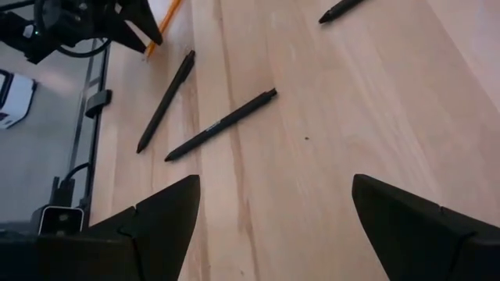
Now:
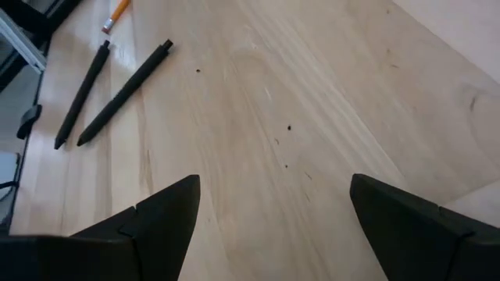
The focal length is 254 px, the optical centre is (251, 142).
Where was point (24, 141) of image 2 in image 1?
[93, 122]
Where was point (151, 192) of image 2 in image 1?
[251, 243]
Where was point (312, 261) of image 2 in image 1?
out of view
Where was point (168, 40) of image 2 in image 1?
[273, 90]
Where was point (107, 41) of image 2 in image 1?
[193, 51]
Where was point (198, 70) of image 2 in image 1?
[305, 135]
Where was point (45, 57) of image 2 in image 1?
hidden
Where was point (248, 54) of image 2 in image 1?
[365, 144]
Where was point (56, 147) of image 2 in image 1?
[138, 152]
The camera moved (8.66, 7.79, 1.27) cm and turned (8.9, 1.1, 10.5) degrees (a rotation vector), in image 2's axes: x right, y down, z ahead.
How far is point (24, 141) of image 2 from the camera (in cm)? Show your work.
In image 1: (93, 122)
Lens distortion: small
Without the rotation = (93, 122) rotated by (-8.9, -1.1, -10.5) degrees = (87, 192)
Shift in x = 87 - 24 = 63 px
Pixels from centre = 87 - 251 = -164 px
Depth = (focal length * move right - pixels from centre * move ahead) / shift = (254 * 8.66 - (-164) * 1.27) / 63 = (2199.64 - (-208.28)) / 63 = 2407.92 / 63 = 38.2 cm
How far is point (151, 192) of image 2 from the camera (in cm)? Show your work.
In image 1: (251, 243)
Lens distortion: small
Without the rotation = (251, 243) rotated by (-8.9, -1.1, -10.5) degrees = (270, 290)
Shift in x = 270 - 151 = 119 px
Pixels from centre = 270 - 251 = 19 px
Depth = (focal length * move right - pixels from centre * move ahead) / shift = (254 * 8.66 - 19 * 1.27) / 119 = (2199.64 - 24.13) / 119 = 2175.51 / 119 = 18.3 cm
